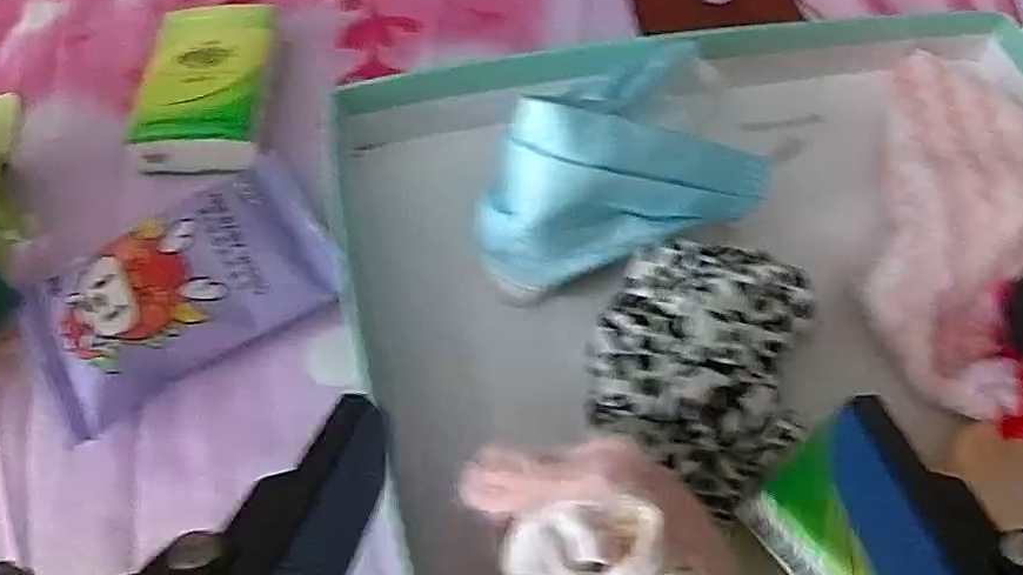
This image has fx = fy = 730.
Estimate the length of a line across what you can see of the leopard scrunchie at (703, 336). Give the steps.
True span ≈ 5.1 cm
Opposite edges: (607, 307), (780, 406)
Span in pixels = √((780 - 607)² + (406 - 307)²) = 199 px
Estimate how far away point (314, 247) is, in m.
0.197
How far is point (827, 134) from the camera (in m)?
0.262
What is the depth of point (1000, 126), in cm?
25.2
